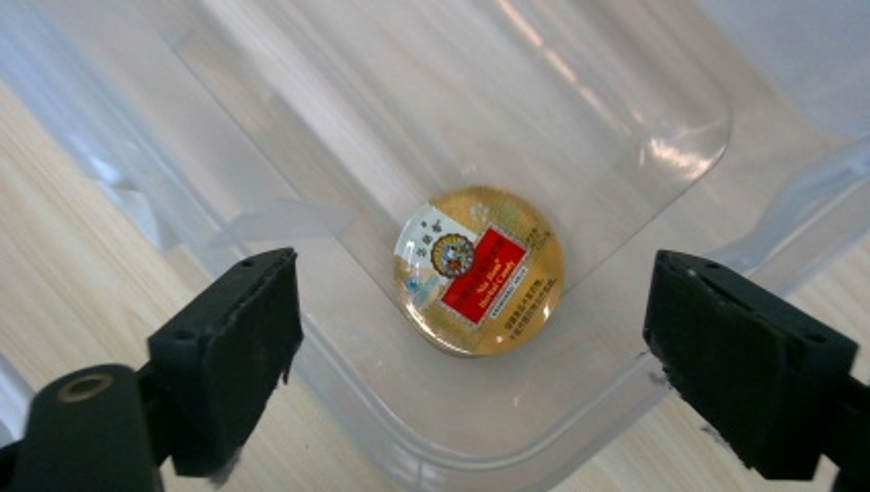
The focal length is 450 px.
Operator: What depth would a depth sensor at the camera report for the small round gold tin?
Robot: The range from the camera to the small round gold tin is 179 millimetres.
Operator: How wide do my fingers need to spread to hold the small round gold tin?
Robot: A gripper closing on the small round gold tin needs an opening of about 67 millimetres.
